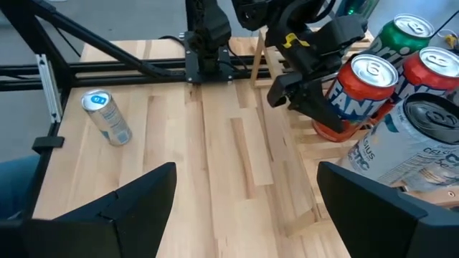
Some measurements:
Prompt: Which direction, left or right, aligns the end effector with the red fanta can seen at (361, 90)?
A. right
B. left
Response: A. right

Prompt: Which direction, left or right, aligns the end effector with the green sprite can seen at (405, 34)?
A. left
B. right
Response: B. right

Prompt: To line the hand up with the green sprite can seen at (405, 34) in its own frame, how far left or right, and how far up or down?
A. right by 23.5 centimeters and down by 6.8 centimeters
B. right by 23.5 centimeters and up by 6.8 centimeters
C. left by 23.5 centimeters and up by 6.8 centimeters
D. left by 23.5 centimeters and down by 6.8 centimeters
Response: B. right by 23.5 centimeters and up by 6.8 centimeters

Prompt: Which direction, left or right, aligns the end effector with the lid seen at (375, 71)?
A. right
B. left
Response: A. right

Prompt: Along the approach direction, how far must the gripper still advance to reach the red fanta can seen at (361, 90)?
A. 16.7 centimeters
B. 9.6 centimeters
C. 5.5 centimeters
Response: A. 16.7 centimeters

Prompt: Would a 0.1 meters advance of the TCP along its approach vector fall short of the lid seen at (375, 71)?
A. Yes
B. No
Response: A. Yes

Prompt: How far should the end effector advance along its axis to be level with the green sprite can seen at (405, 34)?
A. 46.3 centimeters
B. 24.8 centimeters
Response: B. 24.8 centimeters

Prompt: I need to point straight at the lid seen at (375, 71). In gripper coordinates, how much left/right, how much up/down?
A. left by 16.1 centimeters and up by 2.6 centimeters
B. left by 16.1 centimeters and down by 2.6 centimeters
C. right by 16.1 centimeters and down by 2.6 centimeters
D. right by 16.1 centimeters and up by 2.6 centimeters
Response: D. right by 16.1 centimeters and up by 2.6 centimeters

